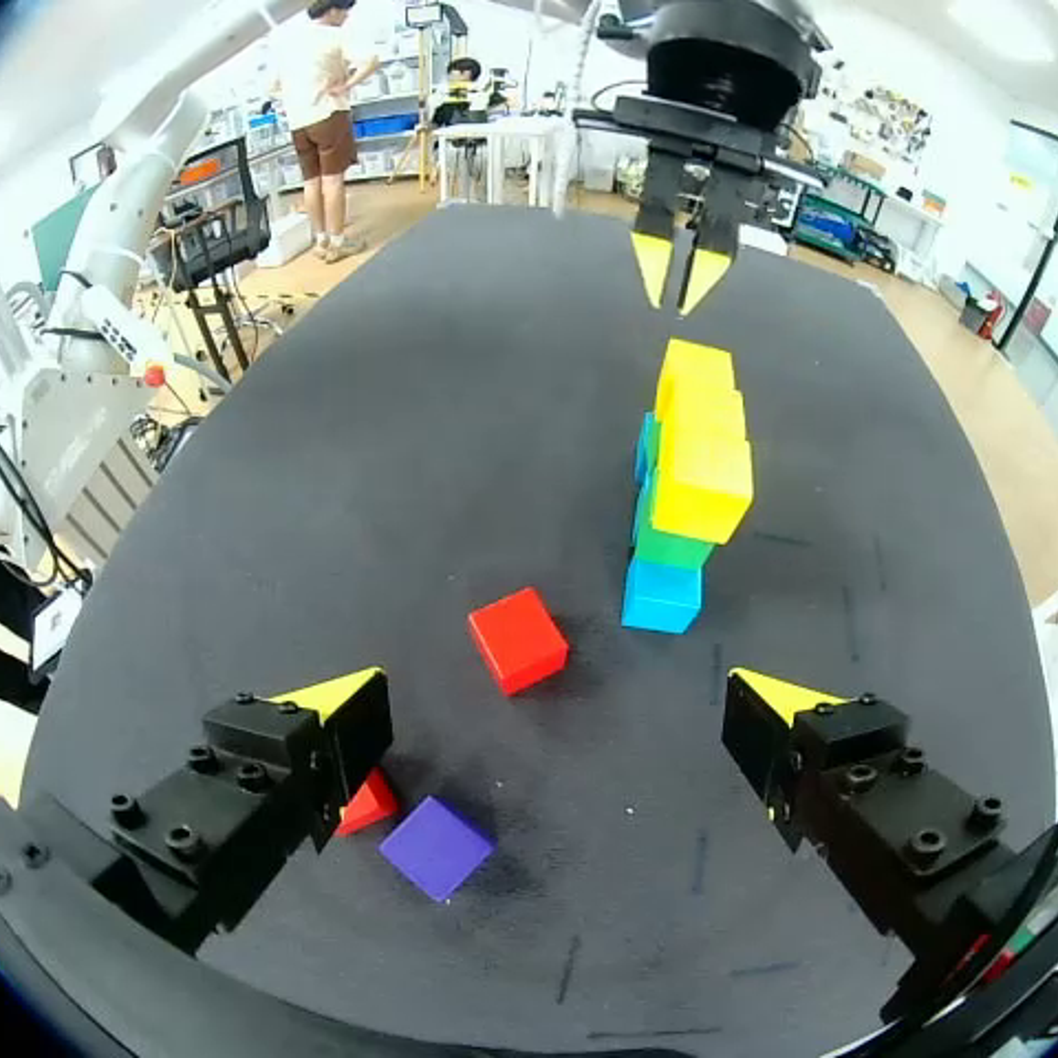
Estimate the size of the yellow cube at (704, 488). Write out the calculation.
Physical size ≈ 3.9 cm
Edges: (699, 539), (710, 434)
Size in the image = √((710 - 699)² + (539 - 434)²) = 106 px
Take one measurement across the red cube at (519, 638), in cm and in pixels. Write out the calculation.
Physical size ≈ 3.0 cm
Edges: (482, 658), (551, 623)
Size in the image = √((551 - 482)² + (658 - 623)²) = 77 px
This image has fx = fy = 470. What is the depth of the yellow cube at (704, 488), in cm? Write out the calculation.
Depth = focal length × physical size / size in the image = 470 × 3.9 / 106 = 17.3 cm
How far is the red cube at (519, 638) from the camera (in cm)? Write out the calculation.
Depth = focal length × physical size / size in the image = 470 × 3.0 / 77 = 18.3 cm
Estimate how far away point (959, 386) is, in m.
1.95
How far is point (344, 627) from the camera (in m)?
0.20
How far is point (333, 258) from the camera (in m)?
2.15
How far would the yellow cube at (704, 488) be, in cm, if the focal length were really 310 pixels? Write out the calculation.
Depth = focal length × physical size / size in the image = 310 × 3.9 / 106 = 11.4 cm
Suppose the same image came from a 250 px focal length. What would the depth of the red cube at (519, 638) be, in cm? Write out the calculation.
Depth = focal length × physical size / size in the image = 250 × 3.0 / 77 = 9.7 cm
